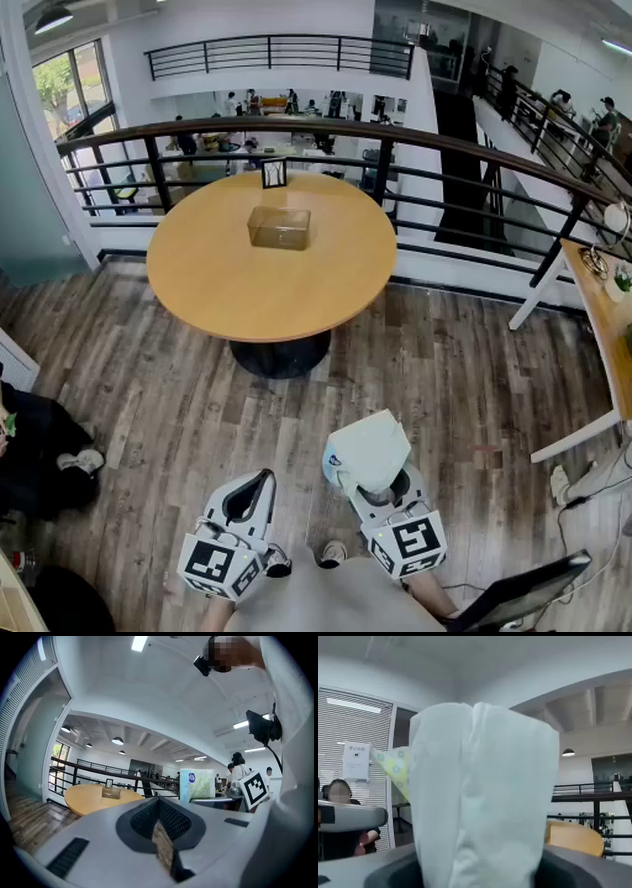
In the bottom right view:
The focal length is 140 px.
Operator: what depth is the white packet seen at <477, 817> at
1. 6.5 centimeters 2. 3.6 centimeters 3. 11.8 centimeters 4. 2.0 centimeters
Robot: 1. 6.5 centimeters
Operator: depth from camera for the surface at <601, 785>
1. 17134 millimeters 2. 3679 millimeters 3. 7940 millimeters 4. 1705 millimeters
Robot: 2. 3679 millimeters
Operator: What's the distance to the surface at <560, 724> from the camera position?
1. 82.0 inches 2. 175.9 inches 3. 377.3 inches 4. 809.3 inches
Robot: 2. 175.9 inches
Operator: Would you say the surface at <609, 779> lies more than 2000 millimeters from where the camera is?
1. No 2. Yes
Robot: 2. Yes
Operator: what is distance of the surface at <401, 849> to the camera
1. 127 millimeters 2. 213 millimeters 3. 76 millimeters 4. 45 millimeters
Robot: 3. 76 millimeters
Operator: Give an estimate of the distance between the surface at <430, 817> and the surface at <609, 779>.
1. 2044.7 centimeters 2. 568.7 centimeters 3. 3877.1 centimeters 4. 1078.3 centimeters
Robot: 2. 568.7 centimeters
